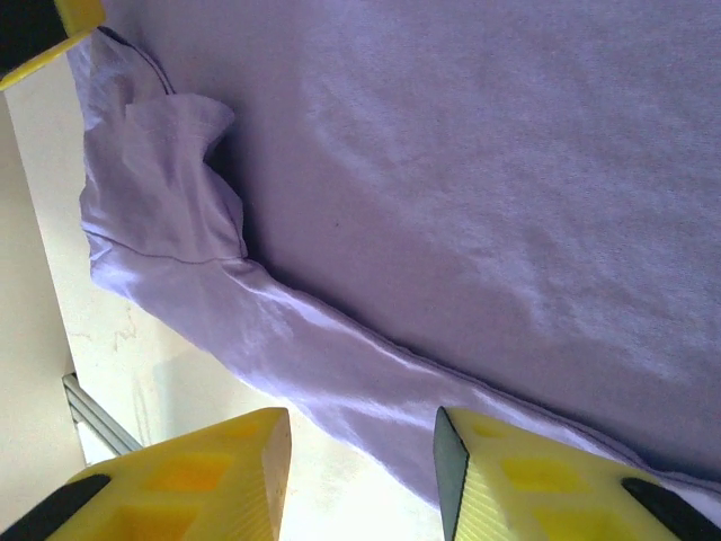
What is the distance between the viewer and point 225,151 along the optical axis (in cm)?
24.0

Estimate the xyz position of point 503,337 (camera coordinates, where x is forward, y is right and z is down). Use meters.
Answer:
(0.164, 0.054, 0.025)

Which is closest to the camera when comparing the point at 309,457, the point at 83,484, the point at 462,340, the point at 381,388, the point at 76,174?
the point at 83,484

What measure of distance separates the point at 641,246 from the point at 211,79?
0.212 m

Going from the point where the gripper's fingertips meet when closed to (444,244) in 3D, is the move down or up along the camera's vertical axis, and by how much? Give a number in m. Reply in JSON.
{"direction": "up", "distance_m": 0.044}

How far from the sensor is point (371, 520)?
0.812ft

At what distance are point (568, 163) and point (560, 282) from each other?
3.8cm

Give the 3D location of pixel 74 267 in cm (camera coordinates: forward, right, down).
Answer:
(45.5, -29.4, -0.3)

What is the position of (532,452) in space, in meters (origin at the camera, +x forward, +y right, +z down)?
(0.071, 0.028, 0.029)

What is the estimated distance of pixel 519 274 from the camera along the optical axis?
0.153 metres

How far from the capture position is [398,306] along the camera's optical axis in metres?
0.192

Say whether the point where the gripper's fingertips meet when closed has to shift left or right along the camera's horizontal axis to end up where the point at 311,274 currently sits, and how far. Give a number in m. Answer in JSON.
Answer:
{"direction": "left", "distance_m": 0.025}

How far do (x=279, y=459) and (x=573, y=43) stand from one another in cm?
13.2

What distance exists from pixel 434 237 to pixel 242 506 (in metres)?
0.128

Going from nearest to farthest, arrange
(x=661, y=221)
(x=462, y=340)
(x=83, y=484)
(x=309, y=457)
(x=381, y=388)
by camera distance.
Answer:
(x=83, y=484) < (x=661, y=221) < (x=462, y=340) < (x=381, y=388) < (x=309, y=457)

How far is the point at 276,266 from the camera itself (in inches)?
9.38

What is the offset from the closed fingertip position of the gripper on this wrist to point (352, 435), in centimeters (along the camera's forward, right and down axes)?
(12.9, -0.5, 4.9)

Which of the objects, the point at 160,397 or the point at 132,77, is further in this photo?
the point at 160,397

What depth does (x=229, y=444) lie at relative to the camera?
7.3cm

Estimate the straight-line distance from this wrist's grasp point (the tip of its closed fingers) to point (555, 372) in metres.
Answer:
0.091

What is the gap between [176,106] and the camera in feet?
0.720

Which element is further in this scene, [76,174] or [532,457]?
[76,174]

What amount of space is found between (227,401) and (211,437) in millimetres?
261

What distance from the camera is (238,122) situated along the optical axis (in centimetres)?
22.7

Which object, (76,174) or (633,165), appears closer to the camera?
(633,165)

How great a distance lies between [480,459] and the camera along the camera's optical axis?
0.068 meters

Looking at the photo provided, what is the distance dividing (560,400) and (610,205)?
0.231ft
